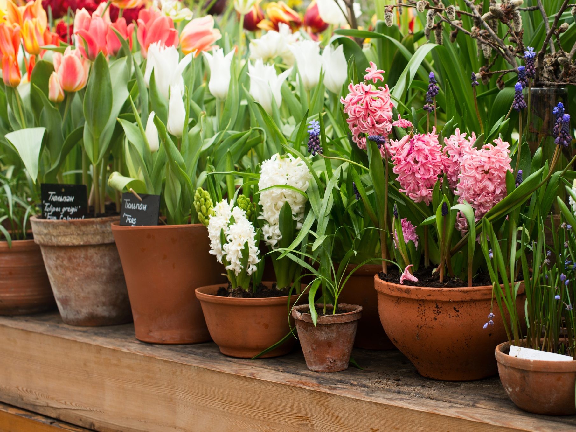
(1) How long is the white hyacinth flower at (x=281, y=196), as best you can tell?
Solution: 0.6 feet
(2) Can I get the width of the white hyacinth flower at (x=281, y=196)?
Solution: 0.3 feet
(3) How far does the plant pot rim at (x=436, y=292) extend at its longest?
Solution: 0.8 feet
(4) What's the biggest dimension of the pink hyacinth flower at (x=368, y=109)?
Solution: 0.5 feet
